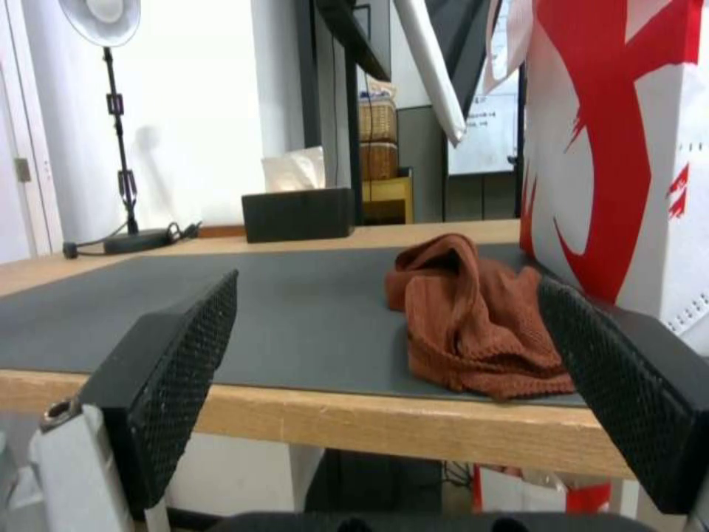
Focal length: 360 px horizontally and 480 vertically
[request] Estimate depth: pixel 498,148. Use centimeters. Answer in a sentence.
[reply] The camera sees pixel 498,148 at a depth of 224.5 cm.
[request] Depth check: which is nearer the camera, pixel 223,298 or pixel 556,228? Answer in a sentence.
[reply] Between pixel 223,298 and pixel 556,228, the one more in the foreground is pixel 223,298.
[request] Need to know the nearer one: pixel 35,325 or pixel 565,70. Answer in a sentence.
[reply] Measured from the camera, the closer of pixel 35,325 and pixel 565,70 is pixel 565,70.
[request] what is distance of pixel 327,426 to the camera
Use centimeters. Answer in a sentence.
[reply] Looking through the camera, pixel 327,426 is about 26.3 cm away.
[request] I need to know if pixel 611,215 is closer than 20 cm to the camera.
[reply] no
